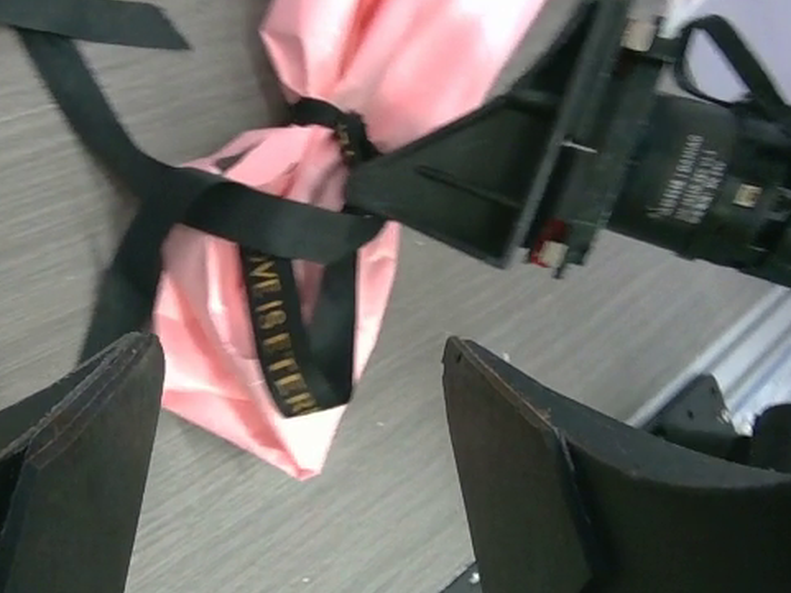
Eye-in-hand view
1. If the black ribbon seen at (53, 17) were exchanged with the knot seen at (308, 110), would the black ribbon seen at (53, 17) have to travel rightward in the camera's view?
yes
2. If the gripper were directly over the knot seen at (308, 110) but should be over the black ribbon seen at (53, 17), which way should it shift to correct the error, left or right?
left
